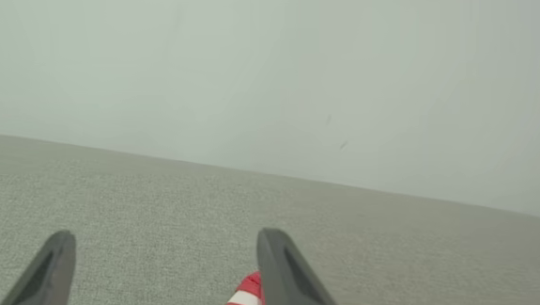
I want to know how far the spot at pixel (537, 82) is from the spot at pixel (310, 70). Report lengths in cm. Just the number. 31.7
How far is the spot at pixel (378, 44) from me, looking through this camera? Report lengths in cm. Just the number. 66.5
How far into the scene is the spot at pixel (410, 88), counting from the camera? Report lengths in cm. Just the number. 69.4
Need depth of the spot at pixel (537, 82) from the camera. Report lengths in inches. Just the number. 28.7
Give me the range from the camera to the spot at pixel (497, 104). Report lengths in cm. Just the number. 72.7
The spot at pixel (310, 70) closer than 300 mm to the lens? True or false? false
